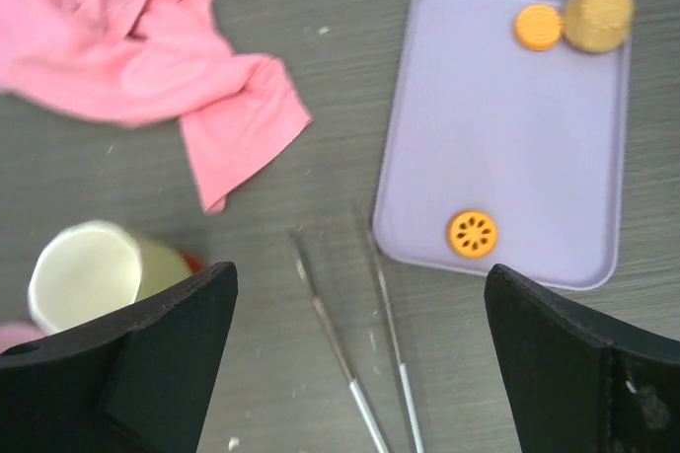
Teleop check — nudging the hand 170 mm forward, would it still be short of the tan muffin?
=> Yep.
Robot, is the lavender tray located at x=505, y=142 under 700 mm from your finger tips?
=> Yep.
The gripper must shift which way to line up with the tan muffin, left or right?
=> Right.
